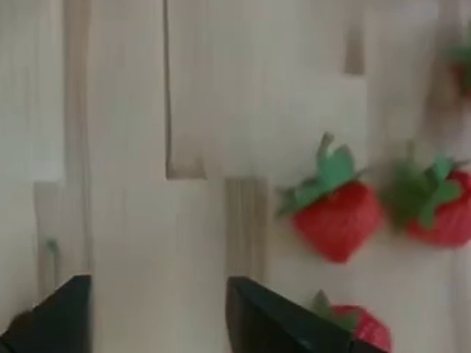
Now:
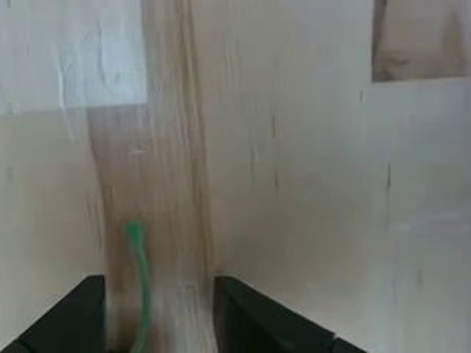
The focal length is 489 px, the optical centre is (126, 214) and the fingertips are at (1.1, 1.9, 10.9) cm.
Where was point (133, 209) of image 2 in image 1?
[52, 235]
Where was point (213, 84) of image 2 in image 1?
[95, 175]
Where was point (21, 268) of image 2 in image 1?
out of view
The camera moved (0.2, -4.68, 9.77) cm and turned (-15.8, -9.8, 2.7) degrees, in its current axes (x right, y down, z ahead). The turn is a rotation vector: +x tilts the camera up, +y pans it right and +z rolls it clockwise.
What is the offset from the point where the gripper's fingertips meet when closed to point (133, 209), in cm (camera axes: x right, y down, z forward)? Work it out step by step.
In image 1: (52, 235)
Lens distortion: small
Corrected for the turn = (52, 235) rotated by (15.8, 9.8, -2.7) degrees = (134, 100)
Disparity in y = 100 - 209 = -109 px
Pixels from centre = 100 - 214 = -114 px
Depth = (focal length * move down - pixels from centre * move ahead) / disparity = (489 * (-4.68) - (-114) * 9.77) / (-109) = (-2288.52 - (-1113.78)) / (-109) = -1174.74 / (-109) = 10.8 cm
Right of the camera = (x - centre x) * depth / focal length = (133 - 126) * 10.8 / 489 = 0.2 cm
Down from the camera = (y - centre y) * depth / focal length = (209 - 214) * 10.8 / 489 = -0.1 cm
Offset = (right, down, depth) - fingertips = (0.2, -0.1, 10.8) - (1.1, 1.9, 10.9) = (-0.9, -2.0, -0.1) cm
If I closed now, would that point be between the fingertips? no
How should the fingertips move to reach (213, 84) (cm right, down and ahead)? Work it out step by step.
In image 1: (95, 175)
Lens distortion: small
Corrected for the turn = (95, 175) rotated by (15.8, 9.8, -2.7) degrees = (175, 31)
Disparity in y = 31 - 84 = -53 px
Pixels from centre = 31 - 214 = -183 px
Depth = (focal length * move down - pixels from centre * move ahead) / disparity = (489 * (-4.68) - (-183) * 9.77) / (-53) = (-2288.52 - (-1787.91)) / (-53) = -500.61 / (-53) = 9.4 cm
Right of the camera = (x - centre x) * depth / focal length = (213 - 126) * 9.4 / 489 = 1.7 cm
Down from the camera = (y - centre y) * depth / focal length = (84 - 214) * 9.4 / 489 = -2.5 cm
Offset = (right, down, depth) - fingertips = (1.7, -2.5, 9.4) - (1.1, 1.9, 10.9) = (0.6, -4.4, -1.5) cm
If I closed now, would that point be between the fingertips? no
